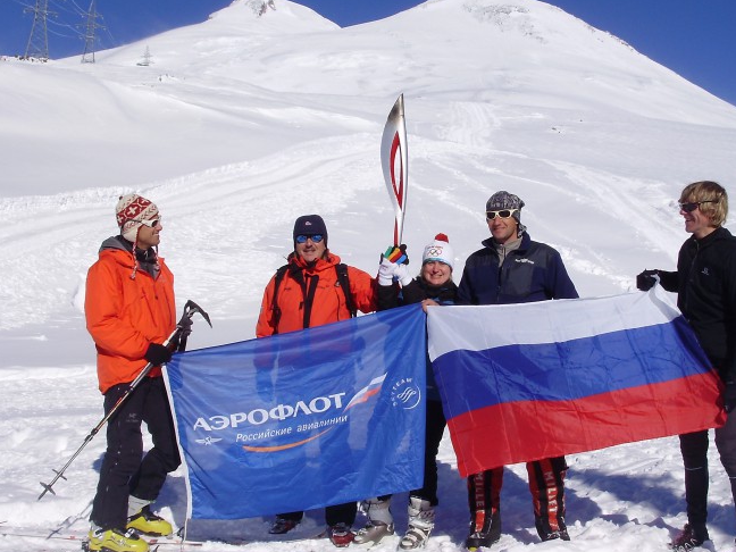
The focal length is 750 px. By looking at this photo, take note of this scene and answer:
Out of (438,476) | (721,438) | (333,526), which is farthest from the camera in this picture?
(438,476)

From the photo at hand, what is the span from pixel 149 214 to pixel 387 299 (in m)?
1.55

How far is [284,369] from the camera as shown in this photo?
4604 mm

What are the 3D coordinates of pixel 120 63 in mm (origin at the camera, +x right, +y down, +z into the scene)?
(-21899, -18896, 66429)

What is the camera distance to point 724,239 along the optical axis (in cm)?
389

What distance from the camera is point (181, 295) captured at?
1193cm

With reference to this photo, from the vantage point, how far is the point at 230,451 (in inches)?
180

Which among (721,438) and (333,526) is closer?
(721,438)

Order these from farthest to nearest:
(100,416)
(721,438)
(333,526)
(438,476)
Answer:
(100,416)
(438,476)
(333,526)
(721,438)

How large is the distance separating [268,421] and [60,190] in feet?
42.0

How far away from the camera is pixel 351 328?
4618 mm

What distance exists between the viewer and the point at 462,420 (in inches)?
175

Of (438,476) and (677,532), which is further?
(438,476)

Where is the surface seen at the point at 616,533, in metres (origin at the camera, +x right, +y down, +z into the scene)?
(1.43, 1.48, 4.28)

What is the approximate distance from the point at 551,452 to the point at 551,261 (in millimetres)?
1147

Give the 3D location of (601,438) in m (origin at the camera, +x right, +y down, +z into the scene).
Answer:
(1.38, 0.96, 4.39)

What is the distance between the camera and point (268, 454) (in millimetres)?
4586

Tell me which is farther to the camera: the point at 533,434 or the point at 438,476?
the point at 438,476

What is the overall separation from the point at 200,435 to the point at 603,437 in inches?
95.4

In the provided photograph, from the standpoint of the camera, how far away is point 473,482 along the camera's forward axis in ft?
14.6

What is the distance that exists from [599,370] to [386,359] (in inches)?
50.7

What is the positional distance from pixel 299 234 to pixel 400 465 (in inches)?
61.4

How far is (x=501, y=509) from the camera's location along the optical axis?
5.06 meters
